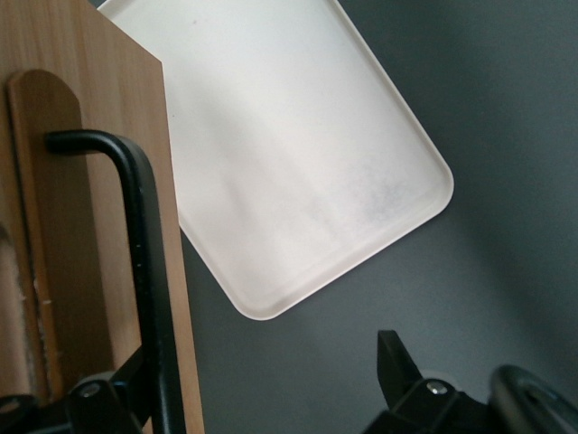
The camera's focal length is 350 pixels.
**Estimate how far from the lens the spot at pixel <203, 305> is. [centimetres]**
39.5

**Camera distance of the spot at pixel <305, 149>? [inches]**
14.4

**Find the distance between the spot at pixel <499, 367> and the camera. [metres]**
0.353

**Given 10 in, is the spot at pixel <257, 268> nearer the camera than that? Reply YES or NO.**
NO

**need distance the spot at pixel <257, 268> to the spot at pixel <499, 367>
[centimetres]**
27.1

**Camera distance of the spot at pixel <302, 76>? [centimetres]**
36.0

